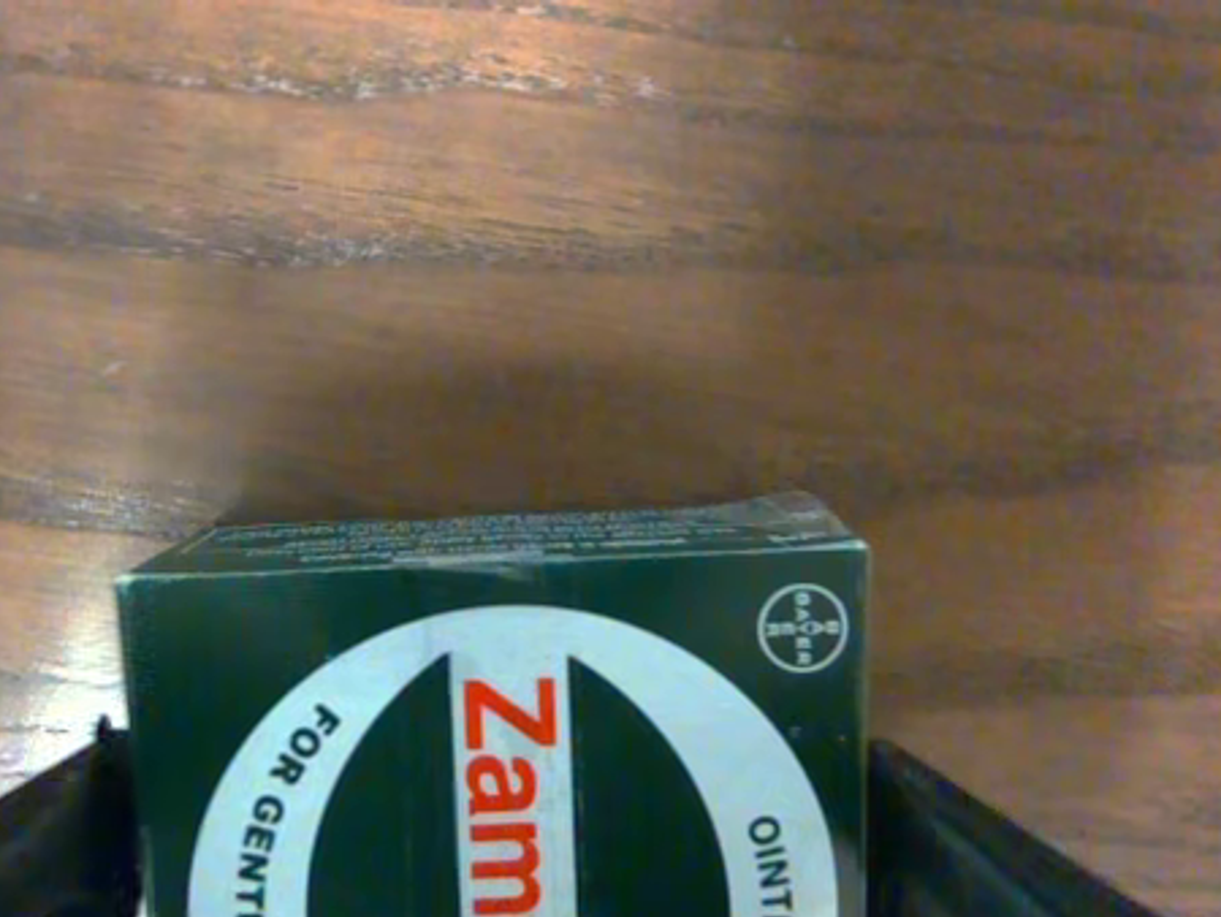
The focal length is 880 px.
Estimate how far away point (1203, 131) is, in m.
0.096
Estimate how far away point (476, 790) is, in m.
0.074
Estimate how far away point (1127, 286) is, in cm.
9.7
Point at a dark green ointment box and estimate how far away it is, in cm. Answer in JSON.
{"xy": [497, 723], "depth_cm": 7.4}
